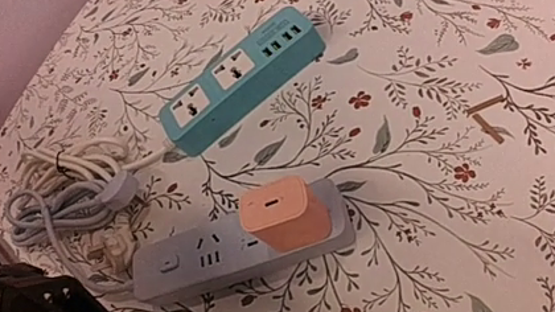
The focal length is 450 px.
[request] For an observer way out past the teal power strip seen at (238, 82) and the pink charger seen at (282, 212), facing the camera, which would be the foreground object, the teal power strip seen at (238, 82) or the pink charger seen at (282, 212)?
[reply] the teal power strip
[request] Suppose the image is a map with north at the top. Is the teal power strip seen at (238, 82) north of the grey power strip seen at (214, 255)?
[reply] yes
